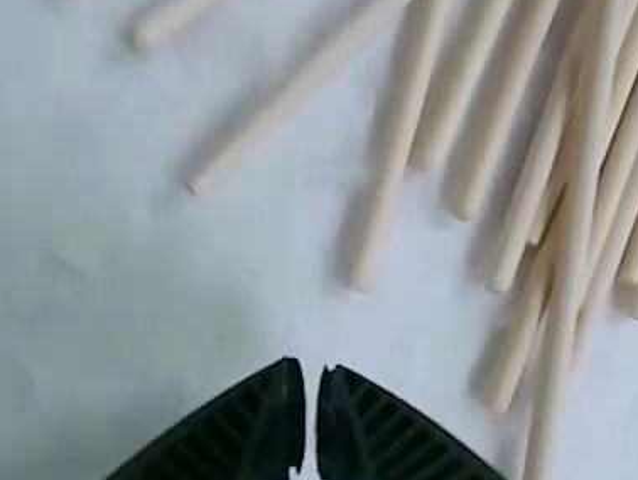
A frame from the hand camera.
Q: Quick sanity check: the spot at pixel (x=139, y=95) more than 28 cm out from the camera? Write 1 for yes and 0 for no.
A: 0
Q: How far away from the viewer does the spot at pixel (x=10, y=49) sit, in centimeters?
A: 14.3 cm
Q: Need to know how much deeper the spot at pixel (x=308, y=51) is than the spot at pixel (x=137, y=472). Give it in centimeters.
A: 5.6 cm
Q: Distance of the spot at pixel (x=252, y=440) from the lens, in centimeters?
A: 10.9 cm
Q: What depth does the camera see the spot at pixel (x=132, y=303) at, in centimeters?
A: 14.5 cm
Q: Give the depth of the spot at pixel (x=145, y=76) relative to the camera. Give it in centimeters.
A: 14.9 cm
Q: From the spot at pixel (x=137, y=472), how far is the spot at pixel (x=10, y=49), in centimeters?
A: 8.3 cm
